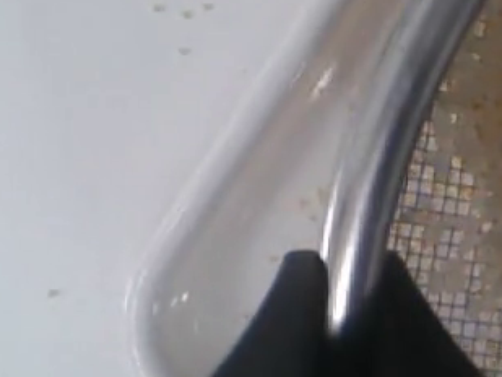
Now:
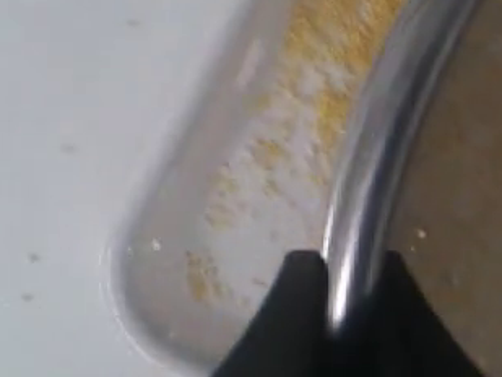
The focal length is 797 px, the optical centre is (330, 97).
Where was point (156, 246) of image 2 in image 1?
[185, 299]
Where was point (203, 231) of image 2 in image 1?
[242, 281]
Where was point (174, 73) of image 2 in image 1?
[225, 106]
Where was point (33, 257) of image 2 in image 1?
[55, 295]
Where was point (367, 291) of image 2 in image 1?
on the gripper
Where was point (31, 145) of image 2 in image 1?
[64, 173]
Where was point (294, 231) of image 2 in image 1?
hidden
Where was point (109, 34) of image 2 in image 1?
[158, 58]
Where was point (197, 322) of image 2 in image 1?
out of view
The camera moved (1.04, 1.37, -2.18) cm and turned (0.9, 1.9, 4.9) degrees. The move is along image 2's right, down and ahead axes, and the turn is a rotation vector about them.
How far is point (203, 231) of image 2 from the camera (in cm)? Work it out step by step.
Same point in image 1: (242, 281)
Lens distortion: small
Without the rotation = (242, 281) rotated by (-0.9, -1.9, -4.9) degrees = (232, 303)
Parallax in y = 303 - 231 = 72 px
Pixels from centre = 303 - 97 = 206 px
Depth = (focal length * move down - pixels from centre * move ahead) / parallax = (797 * 1.37 - 206 * (-2.18)) / 72 = (1091.89 - (-449.08)) / 72 = 1540.97 / 72 = 21.4 cm
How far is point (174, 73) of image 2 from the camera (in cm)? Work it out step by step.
Same point in image 1: (225, 106)
Lens distortion: small
Without the rotation = (225, 106) rotated by (-0.9, -1.9, -4.9) degrees = (200, 129)
Parallax in y = 129 - 73 = 56 px
Pixels from centre = 129 - 97 = 32 px
Depth = (focal length * move down - pixels from centre * move ahead) / parallax = (797 * 1.37 - 32 * (-2.18)) / 56 = (1091.89 - (-69.76)) / 56 = 1161.65 / 56 = 20.7 cm
